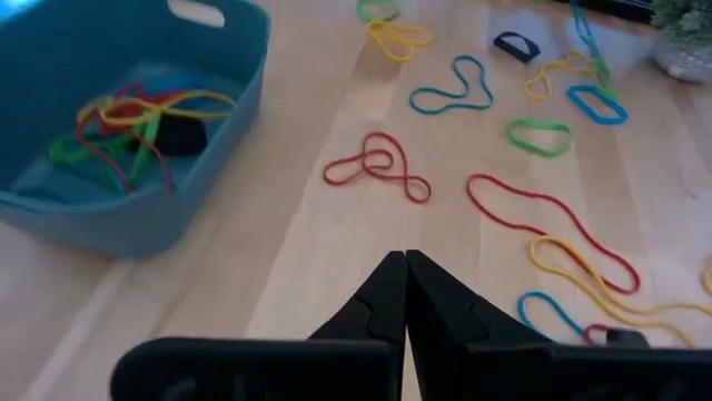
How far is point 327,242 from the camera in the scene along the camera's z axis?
25.8cm

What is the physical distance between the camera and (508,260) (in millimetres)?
272

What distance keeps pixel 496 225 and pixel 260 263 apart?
0.604 ft

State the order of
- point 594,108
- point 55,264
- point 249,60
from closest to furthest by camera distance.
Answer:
point 55,264
point 249,60
point 594,108

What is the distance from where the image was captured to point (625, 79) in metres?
0.447

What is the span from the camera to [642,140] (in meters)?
0.381

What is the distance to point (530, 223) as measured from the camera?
29.6 cm

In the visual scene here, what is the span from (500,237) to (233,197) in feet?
0.681

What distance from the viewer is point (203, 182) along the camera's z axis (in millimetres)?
233

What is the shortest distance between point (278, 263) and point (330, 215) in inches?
2.11

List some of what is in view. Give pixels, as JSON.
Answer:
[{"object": "red band", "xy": [376, 167]}]

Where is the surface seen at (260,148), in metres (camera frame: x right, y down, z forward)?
(-0.082, -0.046, 0.299)

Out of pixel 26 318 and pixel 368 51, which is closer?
pixel 26 318

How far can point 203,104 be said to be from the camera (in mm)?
307

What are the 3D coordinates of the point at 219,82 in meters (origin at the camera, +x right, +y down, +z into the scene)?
(-0.126, -0.110, 0.324)

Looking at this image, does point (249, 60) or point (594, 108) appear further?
point (594, 108)

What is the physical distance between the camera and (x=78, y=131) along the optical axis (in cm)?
25.8

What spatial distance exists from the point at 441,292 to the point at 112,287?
0.221m
